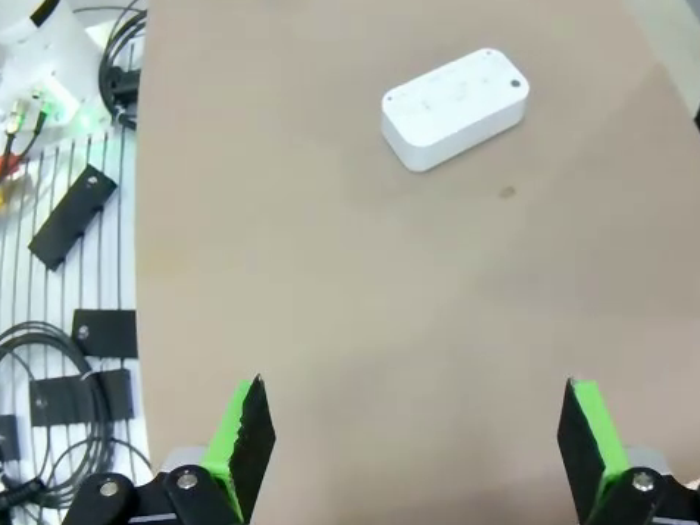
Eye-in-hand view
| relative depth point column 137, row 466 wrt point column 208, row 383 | 117 mm. |
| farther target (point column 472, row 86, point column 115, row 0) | Point column 115, row 0. |
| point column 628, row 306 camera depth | 424 mm. |
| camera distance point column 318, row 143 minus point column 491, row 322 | 76 mm. |
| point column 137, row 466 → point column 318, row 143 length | 416 mm. |
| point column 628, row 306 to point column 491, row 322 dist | 127 mm. |
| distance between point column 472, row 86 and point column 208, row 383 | 354 mm. |
